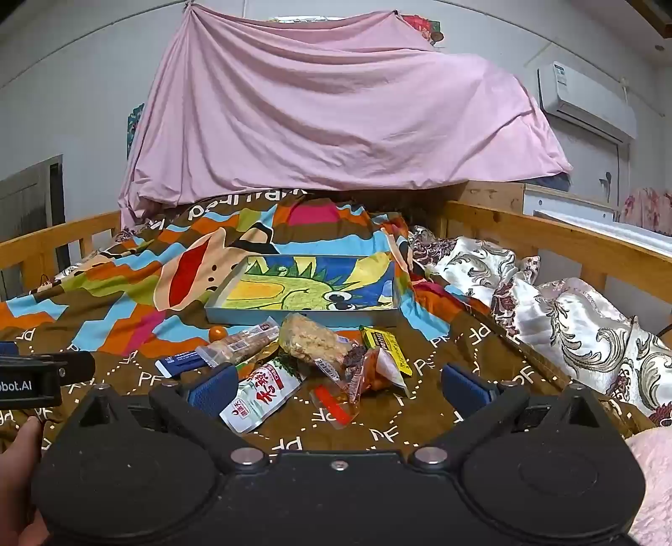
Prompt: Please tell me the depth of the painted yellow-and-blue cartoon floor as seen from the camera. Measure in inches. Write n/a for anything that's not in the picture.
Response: 25.3 in

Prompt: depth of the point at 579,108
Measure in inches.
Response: 41.1 in

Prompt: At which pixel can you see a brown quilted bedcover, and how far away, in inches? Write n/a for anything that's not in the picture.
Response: 454,349, 15.7 in

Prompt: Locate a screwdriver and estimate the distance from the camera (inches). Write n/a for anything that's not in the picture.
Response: n/a

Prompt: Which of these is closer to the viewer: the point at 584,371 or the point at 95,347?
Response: the point at 584,371

